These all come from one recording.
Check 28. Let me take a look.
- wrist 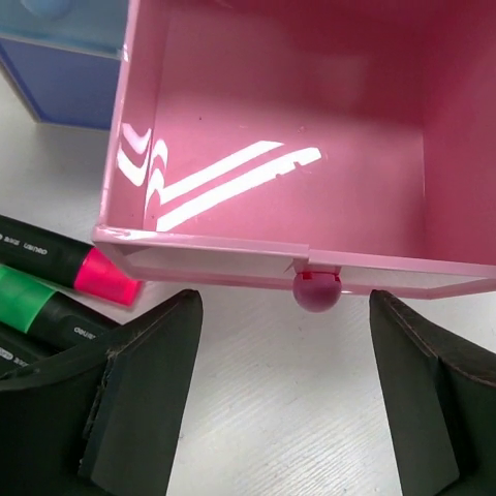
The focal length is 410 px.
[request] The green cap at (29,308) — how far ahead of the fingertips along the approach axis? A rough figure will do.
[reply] 0.03 m
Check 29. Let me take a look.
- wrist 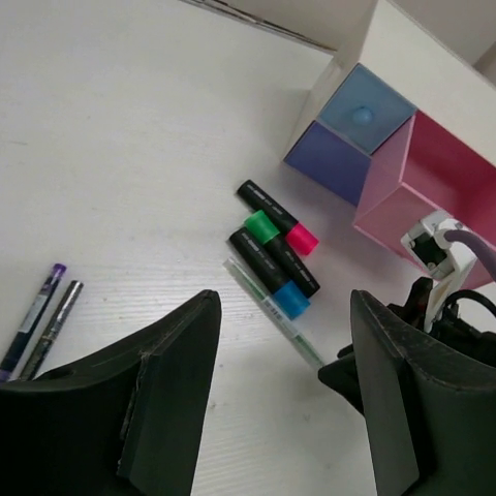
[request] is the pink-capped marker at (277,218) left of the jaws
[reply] yes
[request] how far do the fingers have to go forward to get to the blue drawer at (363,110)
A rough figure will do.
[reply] 0.29 m
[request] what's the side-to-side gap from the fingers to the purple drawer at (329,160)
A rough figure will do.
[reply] right: 0.04 m
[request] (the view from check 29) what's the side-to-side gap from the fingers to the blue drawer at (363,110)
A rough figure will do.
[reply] right: 0.07 m
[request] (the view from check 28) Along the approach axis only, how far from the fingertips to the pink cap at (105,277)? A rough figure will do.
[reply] 0.05 m
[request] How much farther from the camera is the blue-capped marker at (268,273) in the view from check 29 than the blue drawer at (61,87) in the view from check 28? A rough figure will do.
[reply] 0.19 m
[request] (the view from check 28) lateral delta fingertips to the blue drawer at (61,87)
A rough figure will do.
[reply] left: 0.12 m
